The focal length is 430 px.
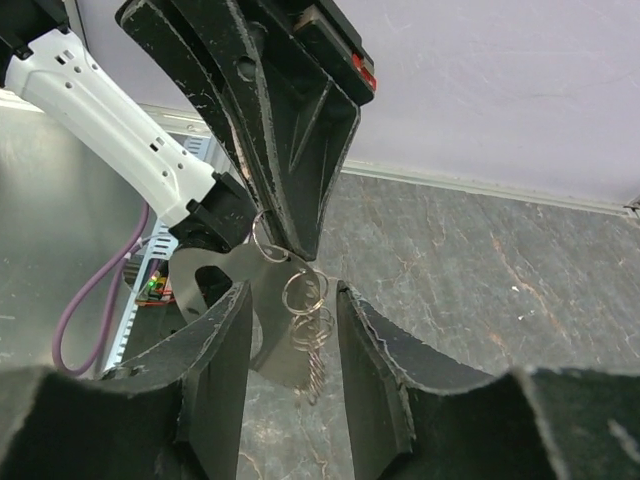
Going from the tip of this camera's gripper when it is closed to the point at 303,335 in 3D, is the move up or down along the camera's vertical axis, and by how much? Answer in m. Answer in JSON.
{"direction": "down", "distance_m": 0.026}

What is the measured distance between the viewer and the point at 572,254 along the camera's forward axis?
0.690 m

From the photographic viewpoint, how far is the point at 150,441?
0.170 ft

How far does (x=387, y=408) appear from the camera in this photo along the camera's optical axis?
2.57 inches

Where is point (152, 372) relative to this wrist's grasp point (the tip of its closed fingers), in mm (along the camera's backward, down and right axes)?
(74, 6, -21)

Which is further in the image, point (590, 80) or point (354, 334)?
point (590, 80)

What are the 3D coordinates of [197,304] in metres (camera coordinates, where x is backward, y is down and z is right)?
(-0.480, 0.073, -0.138)

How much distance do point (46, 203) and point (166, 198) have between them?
0.876ft

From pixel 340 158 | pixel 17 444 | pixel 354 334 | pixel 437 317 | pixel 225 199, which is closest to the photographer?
pixel 17 444

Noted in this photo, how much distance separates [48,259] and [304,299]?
0.459m

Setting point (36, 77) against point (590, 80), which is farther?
point (590, 80)

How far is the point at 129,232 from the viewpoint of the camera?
1.827 feet

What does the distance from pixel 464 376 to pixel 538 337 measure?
58.2cm

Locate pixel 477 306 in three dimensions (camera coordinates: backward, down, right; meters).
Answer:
(-0.595, 0.090, 0.213)

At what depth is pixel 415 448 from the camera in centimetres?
5.6

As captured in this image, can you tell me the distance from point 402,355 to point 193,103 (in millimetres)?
143

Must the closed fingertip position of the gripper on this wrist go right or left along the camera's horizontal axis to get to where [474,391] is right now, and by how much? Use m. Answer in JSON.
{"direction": "right", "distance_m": 0.024}

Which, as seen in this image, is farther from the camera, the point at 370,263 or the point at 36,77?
the point at 370,263

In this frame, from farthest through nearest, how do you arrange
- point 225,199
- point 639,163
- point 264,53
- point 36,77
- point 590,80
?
point 639,163 > point 590,80 > point 225,199 > point 36,77 > point 264,53

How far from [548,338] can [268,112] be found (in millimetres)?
558

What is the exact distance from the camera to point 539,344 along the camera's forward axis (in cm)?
57.7

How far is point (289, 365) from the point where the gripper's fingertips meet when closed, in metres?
0.069

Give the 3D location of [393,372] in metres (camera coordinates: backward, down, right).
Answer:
(-0.076, 0.023, 0.013)

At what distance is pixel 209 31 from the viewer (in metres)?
0.159

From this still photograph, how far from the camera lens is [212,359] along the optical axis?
0.083m

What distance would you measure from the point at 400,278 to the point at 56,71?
0.458 metres

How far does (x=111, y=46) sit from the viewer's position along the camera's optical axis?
63.5 cm
